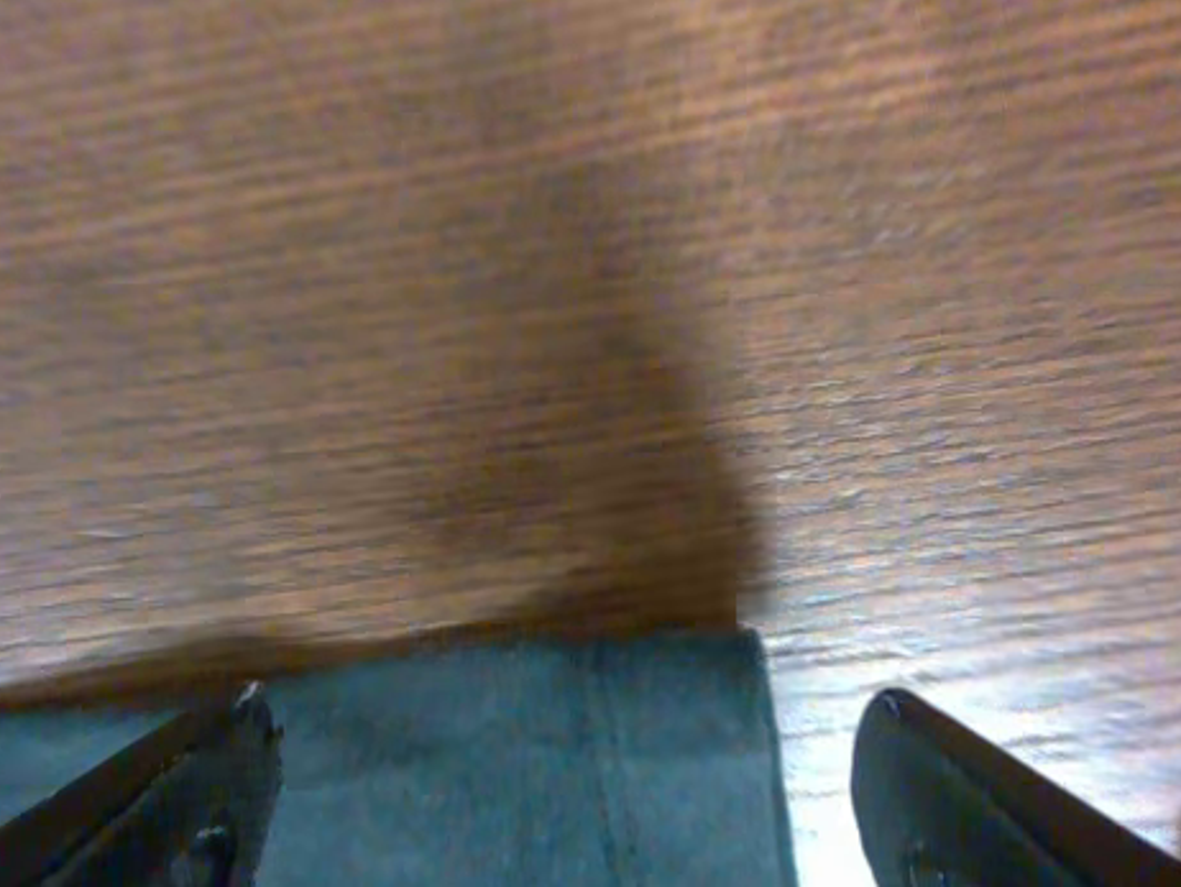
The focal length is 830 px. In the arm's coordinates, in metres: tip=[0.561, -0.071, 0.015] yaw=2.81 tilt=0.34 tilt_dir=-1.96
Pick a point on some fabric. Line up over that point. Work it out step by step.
Fabric: pixel (525, 763)
Going straight down, the gripper lands at: (562, 671)
Error right in the picture ≈ -0.005 m
Error up in the picture ≈ -0.013 m
Picture right, in the arm's axes = (cos(yaw), sin(yaw)) = (cos(2.81), sin(2.81)) = (-0.946, 0.326)
Picture up, in the arm's axes = (-sin(yaw), cos(yaw)) = (-0.326, -0.946)
Move = error right × picture right + error up × picture up = -0.005 × (-0.946, 0.326) + (-0.013) × (-0.326, -0.946) = (0.009, 0.011) m
New position = tip + move = (0.561, -0.071) + (0.009, 0.011) = (0.570, -0.060) m
Distance to move = √(0.009² + 0.011²) = 0.014 m
Already lined up (within 0.02 m)? 0.014 < 0.02, so yes
